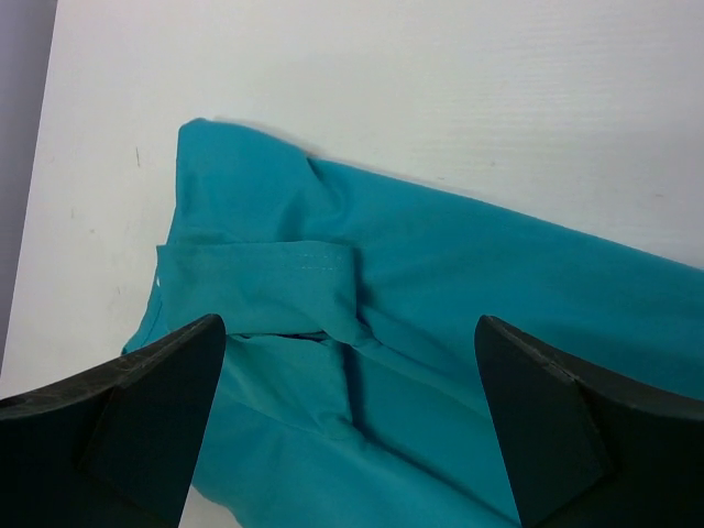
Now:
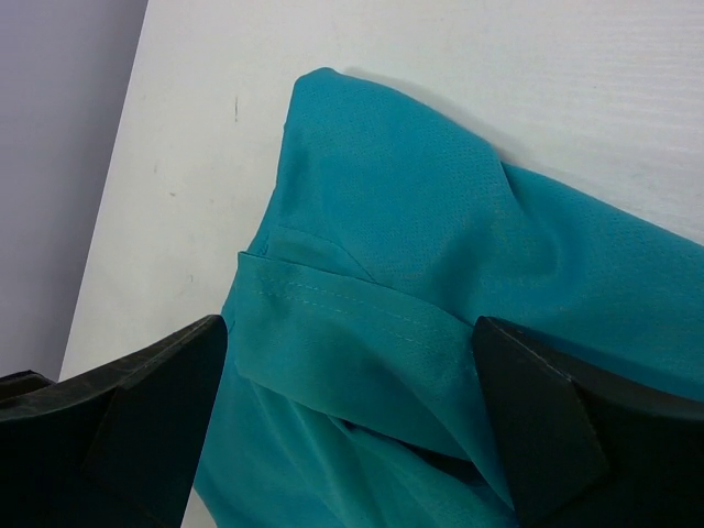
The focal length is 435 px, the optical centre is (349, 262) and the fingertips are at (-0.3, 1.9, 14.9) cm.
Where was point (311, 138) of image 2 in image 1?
[196, 163]
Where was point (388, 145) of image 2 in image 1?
[244, 160]
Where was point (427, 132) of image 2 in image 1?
[265, 148]
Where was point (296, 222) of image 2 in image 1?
[194, 221]
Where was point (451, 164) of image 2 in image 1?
[280, 164]
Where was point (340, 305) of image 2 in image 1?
[230, 262]
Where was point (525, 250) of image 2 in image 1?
[324, 202]
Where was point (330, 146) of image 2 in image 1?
[209, 167]
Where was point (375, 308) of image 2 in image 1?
[250, 257]
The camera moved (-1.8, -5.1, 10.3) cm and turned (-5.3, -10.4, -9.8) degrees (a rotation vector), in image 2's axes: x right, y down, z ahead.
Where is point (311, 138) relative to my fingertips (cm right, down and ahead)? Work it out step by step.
Same point in image 1: (196, 163)
Lens distortion: small
Corrected for the turn = (196, 163) rotated by (5.3, 10.4, 9.8) degrees = (299, 107)
Shift in y = 107 − 138 = -31 px
Pixels from centre = 107 − 262 = -155 px
Depth = (focal length × move down − pixels from centre × move ahead) ÷ shift = (435 × (-5.1) − (-155) × 10.3) ÷ (-31) = (-2218.5 − (-1596.5)) ÷ (-31) = -622 ÷ (-31) = 20.1 cm
Right of the camera = (x − centre x) × depth ÷ focal length = (311 − 349) × 20.1 ÷ 435 = -1.8 cm
Down from the camera = (y − centre y) × depth ÷ focal length = (138 − 262) × 20.1 ÷ 435 = -5.7 cm
Offset = (right, down, depth) − fingertips = (-1.8, -5.7, 20.1) − (-0.3, 1.9, 14.9) = (-1.5, -7.6, 5.2) cm
Between the fingers? no
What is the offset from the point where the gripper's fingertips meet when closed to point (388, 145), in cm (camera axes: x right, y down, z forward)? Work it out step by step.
Same point in image 1: (244, 160)
Lens distortion: small
Corrected for the turn = (244, 160) rotated by (5.3, 10.4, 9.8) degrees = (345, 110)
Shift in x = 345 − 388 = -43 px
Pixels from centre = 345 − 349 = -4 px
Depth = (focal length × move right − pixels from centre × move ahead) ÷ shift = (435 × (-1.8) − (-4) × 10.3) ÷ (-43) = (-783 − (-41.2)) ÷ (-43) = -741.8 ÷ (-43) = 17.3 cm
Right of the camera = (x − centre x) × depth ÷ focal length = (388 − 349) × 17.3 ÷ 435 = 1.6 cm
Down from the camera = (y − centre y) × depth ÷ focal length = (145 − 262) × 17.3 ÷ 435 = -4.7 cm
Offset = (right, down, depth) − fingertips = (1.6, -4.7, 17.3) − (-0.3, 1.9, 14.9) = (1.9, -6.6, 2.4) cm
Between the fingers? no
